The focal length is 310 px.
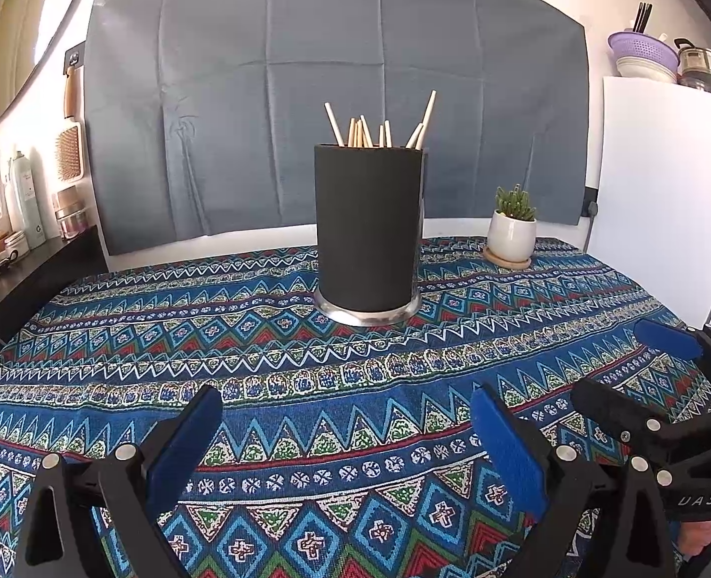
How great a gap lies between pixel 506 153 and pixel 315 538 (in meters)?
0.712

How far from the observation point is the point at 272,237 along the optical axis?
0.560m

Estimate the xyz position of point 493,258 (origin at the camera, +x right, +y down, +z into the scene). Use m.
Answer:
(0.208, -0.047, 0.433)

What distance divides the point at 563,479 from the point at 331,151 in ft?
0.838

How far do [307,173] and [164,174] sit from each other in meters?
0.269

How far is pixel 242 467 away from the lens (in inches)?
6.09

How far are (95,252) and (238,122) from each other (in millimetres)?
387

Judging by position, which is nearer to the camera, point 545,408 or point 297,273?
point 545,408

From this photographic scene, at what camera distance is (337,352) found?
257mm

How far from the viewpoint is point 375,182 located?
0.239m

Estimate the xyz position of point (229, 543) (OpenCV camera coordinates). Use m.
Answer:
(-0.064, 0.132, 0.110)

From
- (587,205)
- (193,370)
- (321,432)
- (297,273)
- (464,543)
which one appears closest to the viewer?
(464,543)

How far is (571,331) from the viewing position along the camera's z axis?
28.1 cm

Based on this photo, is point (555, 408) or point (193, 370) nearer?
point (555, 408)

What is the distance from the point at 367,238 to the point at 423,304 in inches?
4.35

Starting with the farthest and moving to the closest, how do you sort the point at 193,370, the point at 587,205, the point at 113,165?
the point at 587,205, the point at 113,165, the point at 193,370

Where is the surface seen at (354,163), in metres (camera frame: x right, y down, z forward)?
(0.000, -0.100, 0.233)

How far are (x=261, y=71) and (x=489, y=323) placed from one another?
51.7cm

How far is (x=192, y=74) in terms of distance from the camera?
0.384m

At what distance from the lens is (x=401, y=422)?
0.627ft

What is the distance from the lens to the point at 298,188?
530 millimetres

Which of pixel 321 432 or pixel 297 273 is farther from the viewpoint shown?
pixel 297 273

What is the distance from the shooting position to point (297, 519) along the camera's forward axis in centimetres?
12.8
